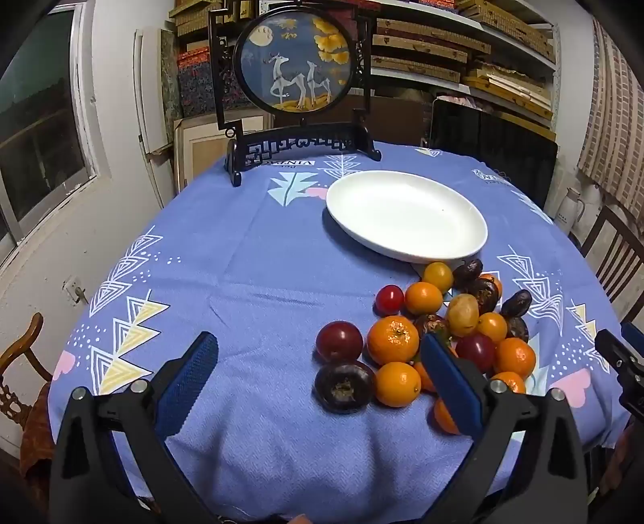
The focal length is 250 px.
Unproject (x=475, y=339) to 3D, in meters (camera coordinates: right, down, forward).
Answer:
(0.137, 0.065, 0.178)

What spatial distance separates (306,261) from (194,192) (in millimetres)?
345

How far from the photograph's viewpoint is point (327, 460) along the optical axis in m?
0.136

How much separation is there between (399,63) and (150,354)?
152.0 centimetres

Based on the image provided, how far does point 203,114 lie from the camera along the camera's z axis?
3.902ft

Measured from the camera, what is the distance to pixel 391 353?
18.3cm

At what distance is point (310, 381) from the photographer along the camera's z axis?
7.51 inches

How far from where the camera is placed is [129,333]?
20.5 centimetres

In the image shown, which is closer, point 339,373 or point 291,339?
point 339,373

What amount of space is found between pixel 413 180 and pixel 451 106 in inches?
40.48

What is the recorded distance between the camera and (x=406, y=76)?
1001mm

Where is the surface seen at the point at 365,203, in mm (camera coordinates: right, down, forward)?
(79, -104, 404)

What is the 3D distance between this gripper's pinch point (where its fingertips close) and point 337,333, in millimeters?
63

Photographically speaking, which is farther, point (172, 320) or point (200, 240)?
point (200, 240)

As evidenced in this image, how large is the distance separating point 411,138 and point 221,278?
1.346 m

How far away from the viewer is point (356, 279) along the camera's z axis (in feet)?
0.925

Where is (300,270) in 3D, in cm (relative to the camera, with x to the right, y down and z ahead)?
(-2.2, 0.6, 29.3)

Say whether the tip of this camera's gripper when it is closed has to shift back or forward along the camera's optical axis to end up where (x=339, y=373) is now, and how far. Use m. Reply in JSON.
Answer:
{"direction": "forward", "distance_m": 0.035}

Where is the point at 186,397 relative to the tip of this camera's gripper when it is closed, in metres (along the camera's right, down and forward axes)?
(-0.049, 0.015, -0.057)

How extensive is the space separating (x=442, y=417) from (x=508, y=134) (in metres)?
1.622

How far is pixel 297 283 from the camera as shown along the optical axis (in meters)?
0.278

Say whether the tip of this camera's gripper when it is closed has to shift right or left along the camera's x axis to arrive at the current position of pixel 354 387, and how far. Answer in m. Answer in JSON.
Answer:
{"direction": "right", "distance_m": 0.026}

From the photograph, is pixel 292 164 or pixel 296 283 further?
pixel 292 164

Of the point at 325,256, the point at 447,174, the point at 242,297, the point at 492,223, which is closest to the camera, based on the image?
the point at 242,297

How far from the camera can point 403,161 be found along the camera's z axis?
2.036 feet

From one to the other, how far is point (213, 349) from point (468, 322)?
0.214m

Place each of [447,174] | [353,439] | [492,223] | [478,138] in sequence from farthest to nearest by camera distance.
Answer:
[478,138], [447,174], [492,223], [353,439]
